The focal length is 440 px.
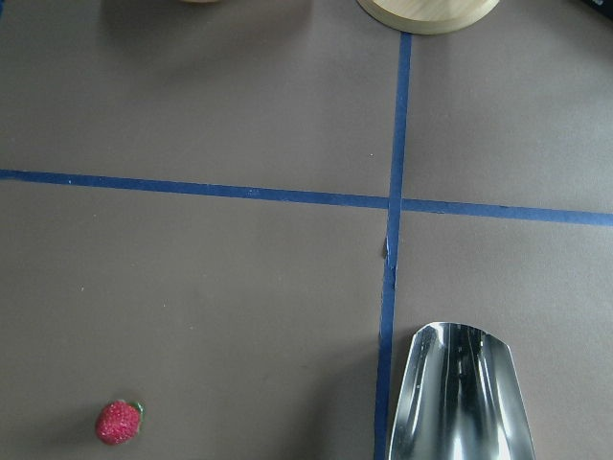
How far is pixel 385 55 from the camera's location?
1.286 feet

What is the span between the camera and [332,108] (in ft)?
1.269

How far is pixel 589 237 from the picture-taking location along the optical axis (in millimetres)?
350

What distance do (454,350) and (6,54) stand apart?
0.485 m

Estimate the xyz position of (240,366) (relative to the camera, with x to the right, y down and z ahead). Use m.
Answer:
(-0.053, 0.110, 0.353)

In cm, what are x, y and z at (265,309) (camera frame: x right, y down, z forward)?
(-3.4, 6.5, 36.0)

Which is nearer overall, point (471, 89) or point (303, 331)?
point (303, 331)

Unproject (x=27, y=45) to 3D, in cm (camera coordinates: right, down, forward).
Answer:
(-27.0, -17.6, 42.4)

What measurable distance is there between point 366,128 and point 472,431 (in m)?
0.248

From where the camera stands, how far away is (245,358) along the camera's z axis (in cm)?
35.4

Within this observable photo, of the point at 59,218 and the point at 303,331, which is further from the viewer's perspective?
the point at 59,218

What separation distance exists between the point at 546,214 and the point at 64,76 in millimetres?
444

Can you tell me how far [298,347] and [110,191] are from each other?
212 mm

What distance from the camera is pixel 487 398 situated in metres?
0.316

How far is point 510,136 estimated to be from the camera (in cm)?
37.0

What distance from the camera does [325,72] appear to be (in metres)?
0.394

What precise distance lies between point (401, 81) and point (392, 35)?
0.149 ft

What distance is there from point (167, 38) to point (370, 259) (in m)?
0.277

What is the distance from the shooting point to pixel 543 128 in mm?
369

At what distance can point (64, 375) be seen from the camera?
0.362m
